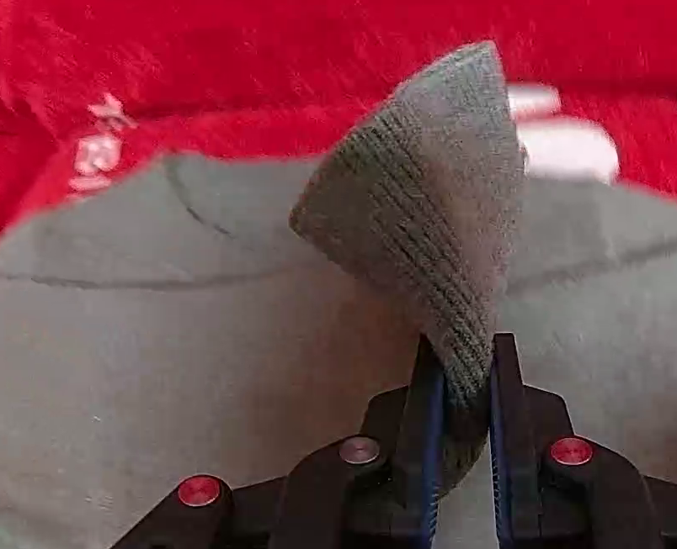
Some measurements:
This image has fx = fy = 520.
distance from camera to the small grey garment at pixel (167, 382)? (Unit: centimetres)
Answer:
21.4 centimetres.
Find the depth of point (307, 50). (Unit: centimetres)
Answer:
26.6 centimetres.
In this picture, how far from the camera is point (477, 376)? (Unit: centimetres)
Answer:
10.6 centimetres.
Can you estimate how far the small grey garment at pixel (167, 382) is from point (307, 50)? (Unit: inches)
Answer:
7.2 inches.
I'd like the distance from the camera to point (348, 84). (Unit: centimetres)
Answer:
28.8 centimetres.
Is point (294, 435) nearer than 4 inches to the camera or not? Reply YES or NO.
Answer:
NO.
